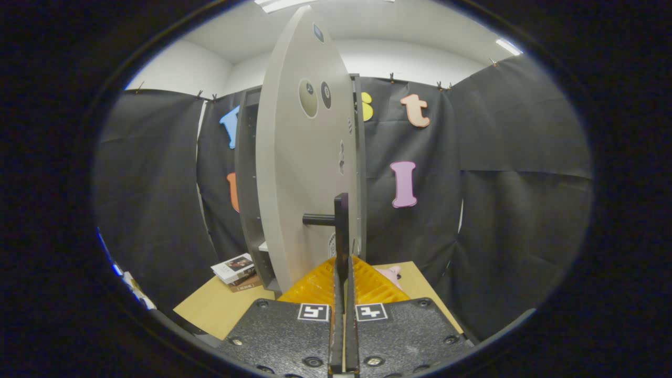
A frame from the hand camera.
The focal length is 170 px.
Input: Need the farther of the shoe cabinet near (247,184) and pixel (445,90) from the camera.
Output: pixel (445,90)
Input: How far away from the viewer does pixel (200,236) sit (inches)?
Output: approx. 33.8 inches
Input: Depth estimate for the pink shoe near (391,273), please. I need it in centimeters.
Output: approx. 68.3 centimeters
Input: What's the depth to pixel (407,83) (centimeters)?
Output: approx. 92.2 centimeters
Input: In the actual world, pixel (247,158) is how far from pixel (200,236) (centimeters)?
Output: approx. 88.3 centimeters
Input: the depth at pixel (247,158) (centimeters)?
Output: approx. 49.3 centimeters
